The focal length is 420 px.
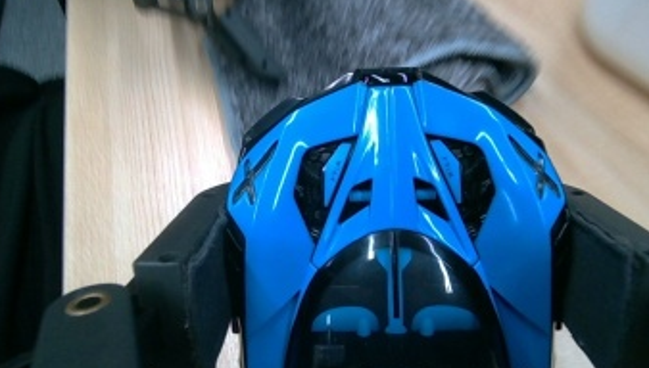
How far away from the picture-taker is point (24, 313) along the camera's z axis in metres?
0.223

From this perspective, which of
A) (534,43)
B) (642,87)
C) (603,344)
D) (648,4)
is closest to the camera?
(603,344)

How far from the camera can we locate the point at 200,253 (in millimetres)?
71

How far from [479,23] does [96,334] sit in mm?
203

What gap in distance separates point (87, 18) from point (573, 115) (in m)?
0.274

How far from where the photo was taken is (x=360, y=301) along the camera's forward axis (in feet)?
0.237

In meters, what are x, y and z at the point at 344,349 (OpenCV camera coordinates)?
(0.004, 0.029, 0.073)

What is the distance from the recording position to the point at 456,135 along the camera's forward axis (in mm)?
74

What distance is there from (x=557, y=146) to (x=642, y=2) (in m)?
0.073

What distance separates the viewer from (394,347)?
7.1cm

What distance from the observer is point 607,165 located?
0.184m

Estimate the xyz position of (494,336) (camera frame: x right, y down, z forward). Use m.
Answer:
(0.029, 0.026, 0.071)

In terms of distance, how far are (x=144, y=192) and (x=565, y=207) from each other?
174 mm

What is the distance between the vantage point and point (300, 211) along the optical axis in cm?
7.5

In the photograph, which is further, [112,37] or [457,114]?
[112,37]

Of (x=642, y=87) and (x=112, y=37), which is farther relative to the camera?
(x=112, y=37)

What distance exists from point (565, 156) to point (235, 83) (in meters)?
0.164

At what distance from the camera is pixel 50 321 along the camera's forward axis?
0.200 ft

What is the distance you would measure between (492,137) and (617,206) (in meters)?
0.142

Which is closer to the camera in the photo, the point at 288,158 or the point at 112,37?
the point at 288,158

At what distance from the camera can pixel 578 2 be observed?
23.1 centimetres

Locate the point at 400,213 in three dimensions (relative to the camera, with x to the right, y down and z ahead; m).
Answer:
(0.013, 0.005, 0.072)

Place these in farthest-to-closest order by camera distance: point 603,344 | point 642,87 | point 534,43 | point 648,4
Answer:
point 534,43
point 642,87
point 648,4
point 603,344
